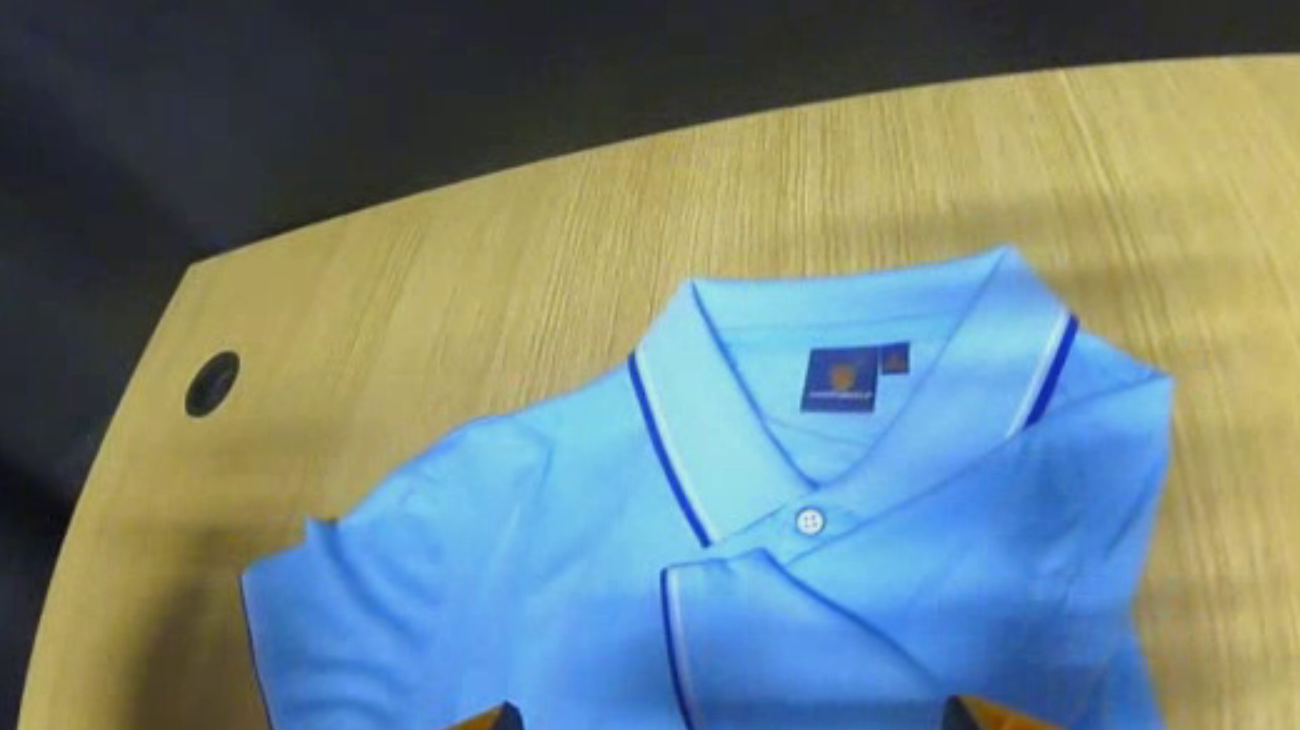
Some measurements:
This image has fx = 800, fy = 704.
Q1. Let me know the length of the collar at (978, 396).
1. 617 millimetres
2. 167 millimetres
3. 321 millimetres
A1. 2. 167 millimetres

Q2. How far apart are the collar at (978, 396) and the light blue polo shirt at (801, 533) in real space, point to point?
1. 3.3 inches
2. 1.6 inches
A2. 1. 3.3 inches

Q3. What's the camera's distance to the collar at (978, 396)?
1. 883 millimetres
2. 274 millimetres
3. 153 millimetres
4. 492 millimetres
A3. 2. 274 millimetres

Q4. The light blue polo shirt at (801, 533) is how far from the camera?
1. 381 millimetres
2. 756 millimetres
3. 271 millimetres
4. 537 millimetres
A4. 3. 271 millimetres

